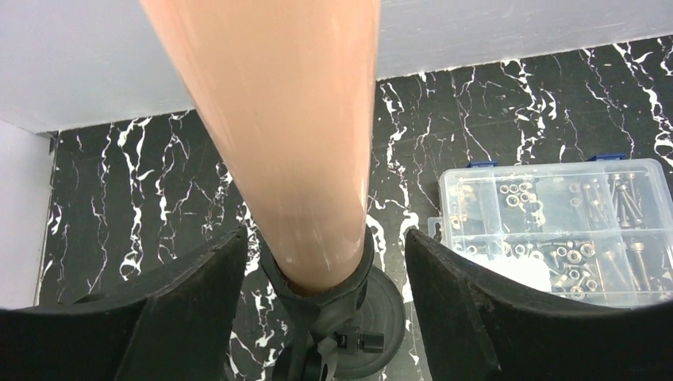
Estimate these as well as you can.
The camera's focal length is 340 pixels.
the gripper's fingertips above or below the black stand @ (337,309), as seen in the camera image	above
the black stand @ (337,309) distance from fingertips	1.4 in
